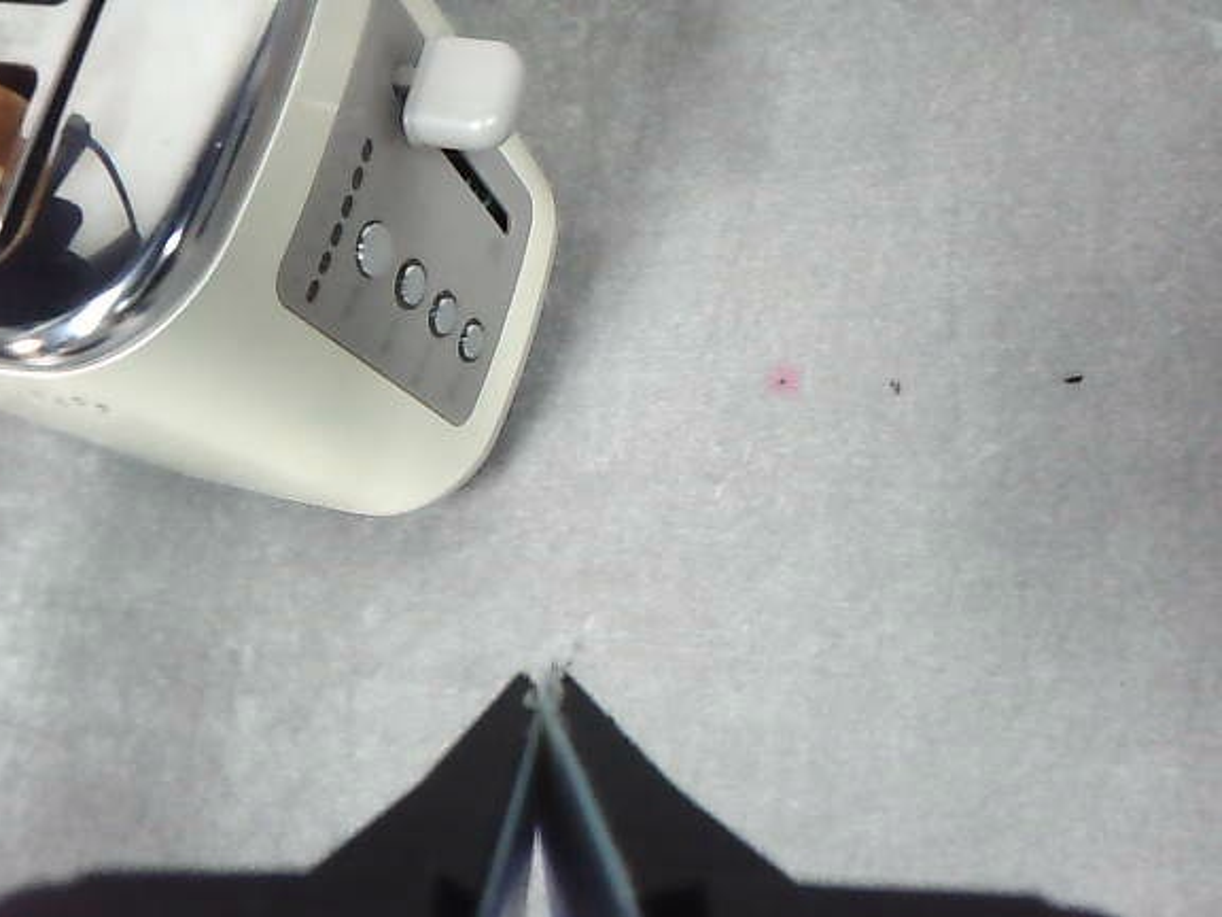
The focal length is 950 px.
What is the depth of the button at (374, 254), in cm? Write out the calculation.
Real span ≈ 1.4 cm
Edge pixels: (374, 221), (374, 277)
Apparent span = 277 − 221 = 56 px
Distance = focal length × real span ÷ apparent span = 950 × 1.4 ÷ 56 = 23.8 cm
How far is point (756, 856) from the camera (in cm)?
8.6
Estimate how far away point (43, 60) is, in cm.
21.8
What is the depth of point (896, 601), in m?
0.311
